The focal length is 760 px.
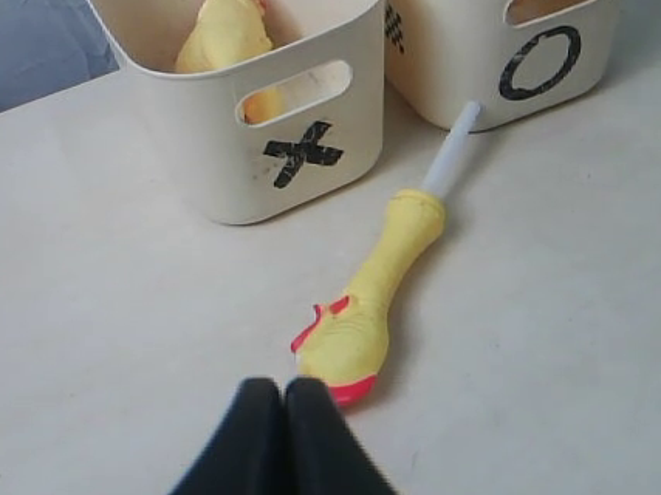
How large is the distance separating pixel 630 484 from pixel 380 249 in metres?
0.19

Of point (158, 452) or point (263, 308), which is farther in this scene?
point (263, 308)

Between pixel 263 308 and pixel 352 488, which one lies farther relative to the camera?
pixel 263 308

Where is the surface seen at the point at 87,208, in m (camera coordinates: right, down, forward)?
(-0.189, -0.031, 0.582)

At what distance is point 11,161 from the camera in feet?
2.06

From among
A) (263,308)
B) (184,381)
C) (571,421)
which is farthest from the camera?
(263,308)

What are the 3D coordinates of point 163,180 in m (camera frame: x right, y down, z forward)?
(-0.133, -0.053, 0.595)

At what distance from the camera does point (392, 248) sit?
486 mm

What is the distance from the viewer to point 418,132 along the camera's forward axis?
1.975ft

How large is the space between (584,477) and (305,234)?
0.772 ft

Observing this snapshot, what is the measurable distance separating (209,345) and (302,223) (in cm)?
11.7

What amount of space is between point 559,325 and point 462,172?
0.478 feet

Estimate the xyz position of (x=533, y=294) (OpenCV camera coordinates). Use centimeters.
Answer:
(12.6, 2.9, 48.9)

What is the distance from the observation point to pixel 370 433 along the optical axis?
1.427 ft

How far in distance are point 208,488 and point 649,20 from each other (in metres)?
0.68

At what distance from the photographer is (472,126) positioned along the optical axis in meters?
0.56

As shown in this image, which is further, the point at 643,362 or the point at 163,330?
the point at 163,330

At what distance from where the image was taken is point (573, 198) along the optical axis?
54.0cm

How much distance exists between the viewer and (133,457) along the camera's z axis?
0.44 meters

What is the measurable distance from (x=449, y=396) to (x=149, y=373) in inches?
7.26

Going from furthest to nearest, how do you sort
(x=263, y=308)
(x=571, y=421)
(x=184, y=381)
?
(x=263, y=308)
(x=184, y=381)
(x=571, y=421)

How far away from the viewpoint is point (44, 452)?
0.45m

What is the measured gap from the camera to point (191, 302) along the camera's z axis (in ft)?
1.67
